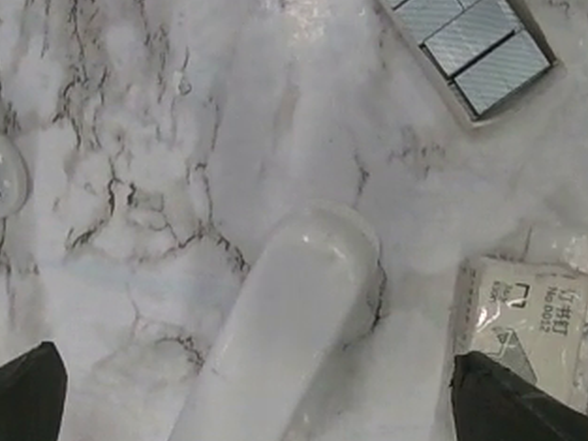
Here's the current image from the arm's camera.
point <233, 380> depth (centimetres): 18.4
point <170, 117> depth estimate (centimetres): 22.8
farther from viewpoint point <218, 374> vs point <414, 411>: point <414, 411>
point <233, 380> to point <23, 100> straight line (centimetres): 11.6
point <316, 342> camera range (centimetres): 17.8
